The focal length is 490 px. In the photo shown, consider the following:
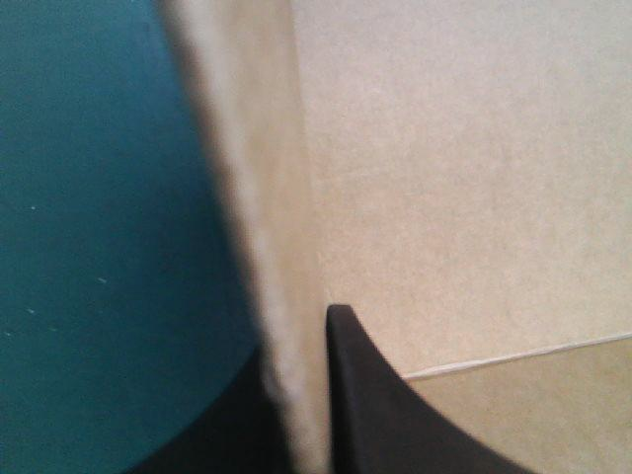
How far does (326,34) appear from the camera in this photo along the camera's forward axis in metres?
0.18

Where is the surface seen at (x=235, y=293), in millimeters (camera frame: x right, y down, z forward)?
(-31, 33, 196)

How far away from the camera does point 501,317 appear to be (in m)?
0.21

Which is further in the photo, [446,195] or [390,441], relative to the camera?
[446,195]

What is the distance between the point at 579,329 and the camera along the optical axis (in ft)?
0.71

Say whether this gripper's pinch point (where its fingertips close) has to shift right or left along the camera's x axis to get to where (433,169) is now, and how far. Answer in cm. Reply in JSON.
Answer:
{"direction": "right", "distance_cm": 4.7}

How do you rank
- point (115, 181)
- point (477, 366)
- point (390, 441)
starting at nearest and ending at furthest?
point (390, 441)
point (115, 181)
point (477, 366)

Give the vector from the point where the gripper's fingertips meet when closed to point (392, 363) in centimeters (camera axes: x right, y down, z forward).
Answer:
(3.3, 3.4, 9.2)

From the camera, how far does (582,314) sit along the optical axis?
8.54 inches

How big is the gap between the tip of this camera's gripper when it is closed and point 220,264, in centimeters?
8.2

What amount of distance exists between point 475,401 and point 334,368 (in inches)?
5.93

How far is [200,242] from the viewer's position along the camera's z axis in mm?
190

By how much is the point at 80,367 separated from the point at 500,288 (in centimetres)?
17.6

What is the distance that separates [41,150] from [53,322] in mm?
67

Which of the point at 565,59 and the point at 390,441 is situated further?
the point at 565,59

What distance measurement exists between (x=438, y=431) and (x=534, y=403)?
0.592 feet

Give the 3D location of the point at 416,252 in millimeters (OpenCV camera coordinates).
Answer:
(43, 17, 203)

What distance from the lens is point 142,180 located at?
18.3cm

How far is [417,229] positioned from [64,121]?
14.0 centimetres

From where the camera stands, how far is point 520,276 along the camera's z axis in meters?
0.21

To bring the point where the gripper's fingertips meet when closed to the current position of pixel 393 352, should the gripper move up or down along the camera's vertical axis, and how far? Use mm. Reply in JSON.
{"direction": "down", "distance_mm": 28}

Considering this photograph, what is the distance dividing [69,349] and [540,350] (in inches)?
7.80

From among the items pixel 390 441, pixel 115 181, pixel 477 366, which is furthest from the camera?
pixel 477 366

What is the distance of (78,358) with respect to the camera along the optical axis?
196mm

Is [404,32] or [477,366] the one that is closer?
[404,32]

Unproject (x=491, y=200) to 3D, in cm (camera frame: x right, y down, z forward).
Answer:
(7.4, -0.5, 20.2)

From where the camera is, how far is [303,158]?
19.0 centimetres
